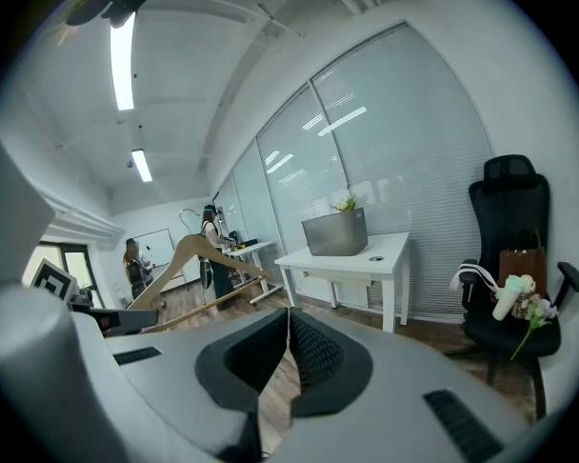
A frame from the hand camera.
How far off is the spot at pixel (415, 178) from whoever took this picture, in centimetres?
75.1
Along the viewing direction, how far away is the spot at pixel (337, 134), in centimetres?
107.9
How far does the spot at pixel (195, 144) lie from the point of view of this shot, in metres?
2.838
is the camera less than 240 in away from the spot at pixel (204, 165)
Yes.
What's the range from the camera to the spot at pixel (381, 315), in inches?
41.7
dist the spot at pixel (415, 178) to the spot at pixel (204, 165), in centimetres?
506.3
